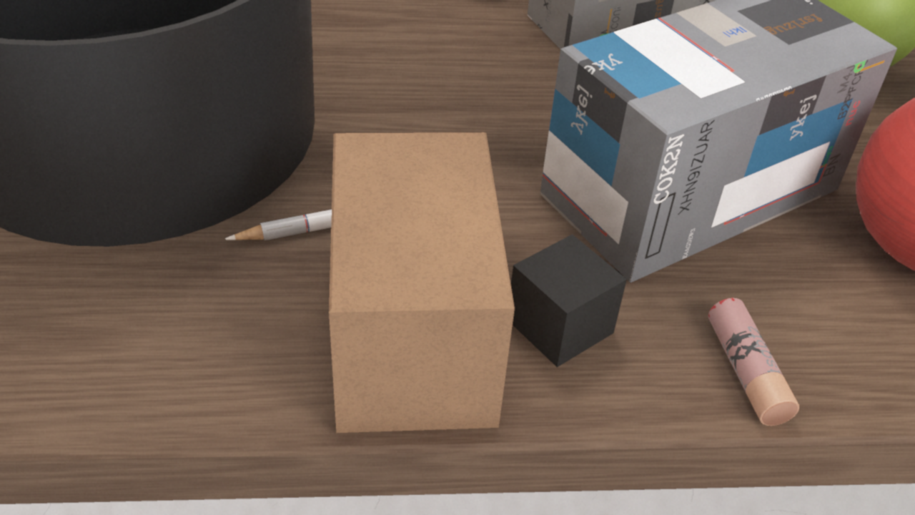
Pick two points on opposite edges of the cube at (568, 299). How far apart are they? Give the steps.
Real size ≈ 4.1 cm
Endpoints: (539, 251), (595, 344)
Size in pixels = sqrt((595 - 539)^2 + (344 - 251)^2) = 109 px
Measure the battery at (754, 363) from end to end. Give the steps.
Real size ≈ 5.1 cm
Endpoints: (722, 300), (784, 422)
Size in pixels = sqrt((784 - 722)^2 + (422 - 300)^2) = 137 px
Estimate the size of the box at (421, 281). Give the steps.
Real size ≈ 10.6 cm
Endpoints: (420, 133), (422, 429)
Size in pixels = sqrt((422 - 420)^2 + (429 - 133)^2) = 296 px
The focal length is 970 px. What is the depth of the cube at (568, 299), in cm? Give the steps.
Distance = focal length * real size / size in pixels = 970 * 4.1 / 109 = 36.5 cm
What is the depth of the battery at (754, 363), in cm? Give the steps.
Distance = focal length * real size / size in pixels = 970 * 5.1 / 137 = 36.1 cm
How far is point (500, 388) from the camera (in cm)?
32.1
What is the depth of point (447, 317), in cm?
29.5
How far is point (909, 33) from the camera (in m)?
0.473
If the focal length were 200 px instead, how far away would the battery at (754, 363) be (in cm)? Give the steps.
Distance = focal length * real size / size in pixels = 200 * 5.1 / 137 = 7.4 cm
